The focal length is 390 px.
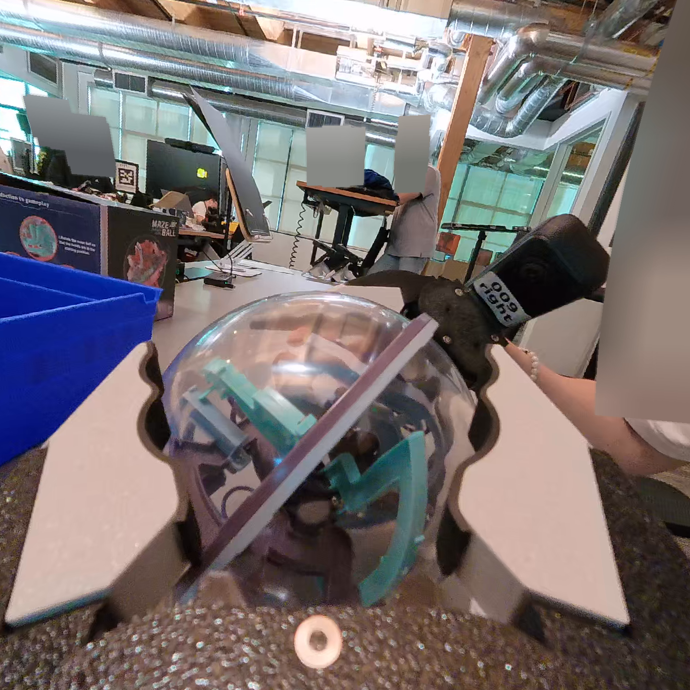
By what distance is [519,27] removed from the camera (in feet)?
10.846

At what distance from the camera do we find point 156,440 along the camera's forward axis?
91 mm

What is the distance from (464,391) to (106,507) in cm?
14.2

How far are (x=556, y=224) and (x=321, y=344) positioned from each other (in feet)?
0.481

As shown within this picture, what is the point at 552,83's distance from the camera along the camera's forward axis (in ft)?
13.110

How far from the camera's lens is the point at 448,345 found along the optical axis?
10.17 inches

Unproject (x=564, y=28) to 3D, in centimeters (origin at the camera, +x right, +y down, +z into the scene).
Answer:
(161.8, -232.6, 321.3)

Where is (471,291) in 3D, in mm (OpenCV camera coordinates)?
(89, -35, 287)

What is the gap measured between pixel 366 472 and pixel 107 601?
9.3 cm

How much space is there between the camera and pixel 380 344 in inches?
5.92

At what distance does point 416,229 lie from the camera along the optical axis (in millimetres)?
3319

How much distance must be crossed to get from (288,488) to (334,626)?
58 mm

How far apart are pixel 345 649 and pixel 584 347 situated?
4421 millimetres

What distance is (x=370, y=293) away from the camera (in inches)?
9.98

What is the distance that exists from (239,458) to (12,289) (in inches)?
15.88

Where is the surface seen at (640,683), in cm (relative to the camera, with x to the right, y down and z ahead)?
(3.8, 4.4, 4.9)

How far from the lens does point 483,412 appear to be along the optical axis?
0.332 feet

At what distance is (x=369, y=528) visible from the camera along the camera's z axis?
0.132 m
